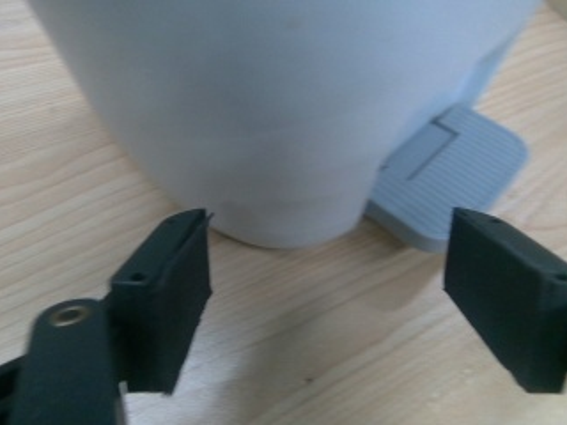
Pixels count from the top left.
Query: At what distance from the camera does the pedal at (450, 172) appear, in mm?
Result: The camera is separated from the pedal at (450, 172) by 144 millimetres.
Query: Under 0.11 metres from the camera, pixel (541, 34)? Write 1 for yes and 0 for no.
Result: 0
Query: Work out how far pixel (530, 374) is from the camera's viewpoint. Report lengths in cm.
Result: In this image, the depth of pixel (530, 374) is roughly 7.2 centimetres.
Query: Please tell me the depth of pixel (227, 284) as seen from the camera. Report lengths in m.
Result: Relative to the camera, pixel (227, 284) sits at a depth of 0.154 metres.
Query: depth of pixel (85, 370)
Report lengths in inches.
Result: Pixel (85, 370) has a depth from the camera of 2.1 inches.
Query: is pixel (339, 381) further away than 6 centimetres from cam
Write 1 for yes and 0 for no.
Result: 1
